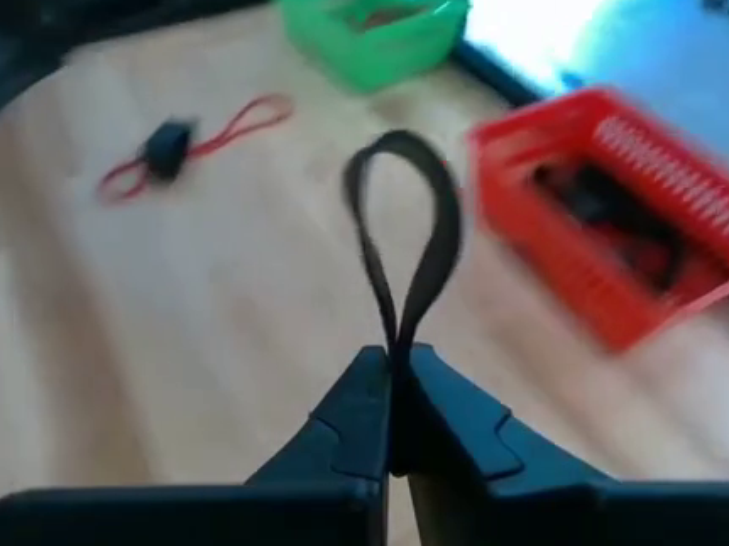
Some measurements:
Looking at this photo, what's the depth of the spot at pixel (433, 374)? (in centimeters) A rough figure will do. 9
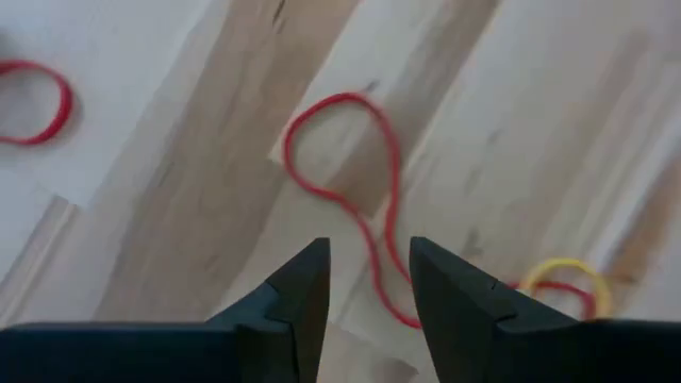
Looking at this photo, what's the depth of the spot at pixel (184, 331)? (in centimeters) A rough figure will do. 3
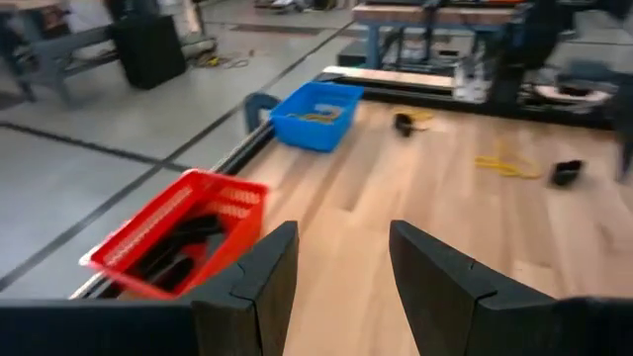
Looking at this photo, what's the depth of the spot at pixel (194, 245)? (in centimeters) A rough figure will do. 35
